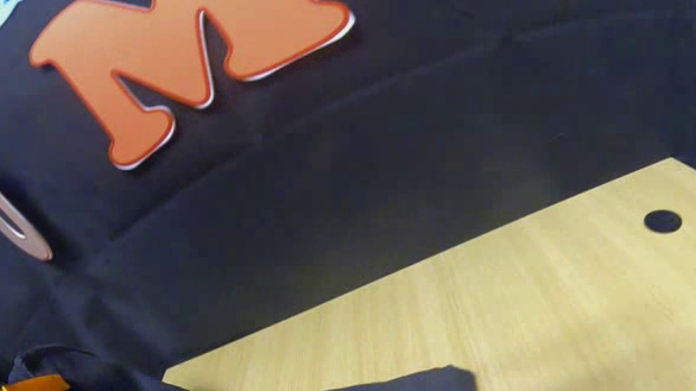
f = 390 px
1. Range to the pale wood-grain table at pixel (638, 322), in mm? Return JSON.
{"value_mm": 283}
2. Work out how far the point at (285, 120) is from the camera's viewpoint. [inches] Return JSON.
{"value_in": 18.3}
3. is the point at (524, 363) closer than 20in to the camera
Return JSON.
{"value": true}
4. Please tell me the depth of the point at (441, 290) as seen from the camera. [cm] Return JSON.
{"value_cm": 50.6}
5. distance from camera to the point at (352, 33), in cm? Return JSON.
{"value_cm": 40.6}
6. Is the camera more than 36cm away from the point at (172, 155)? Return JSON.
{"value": true}
